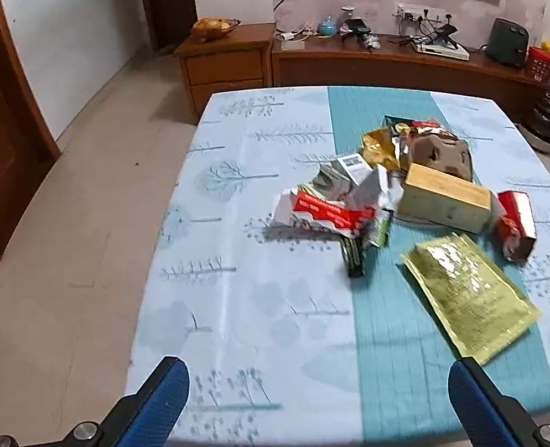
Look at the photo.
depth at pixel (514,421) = 6.0 cm
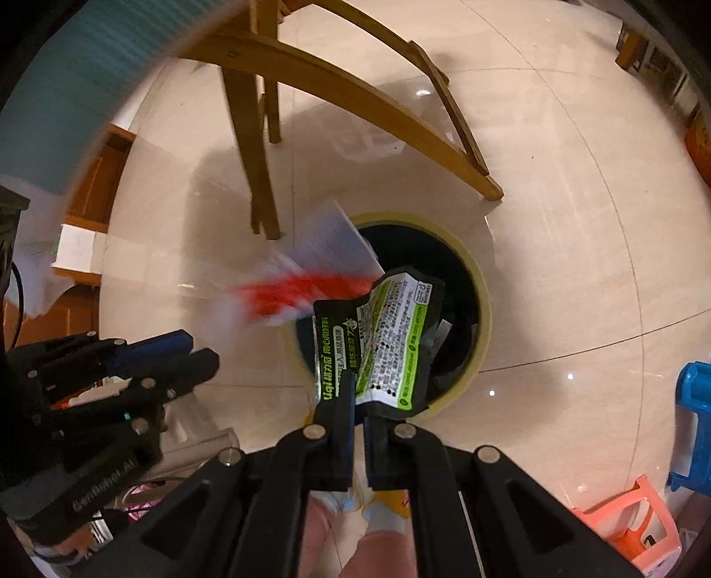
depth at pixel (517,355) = 43.0 cm
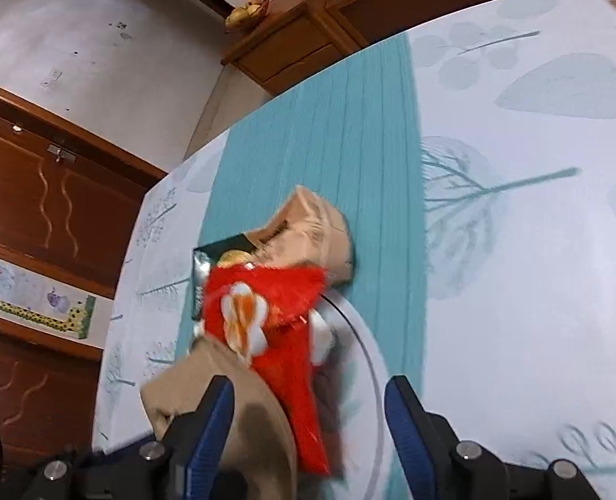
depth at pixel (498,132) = 15.7 cm
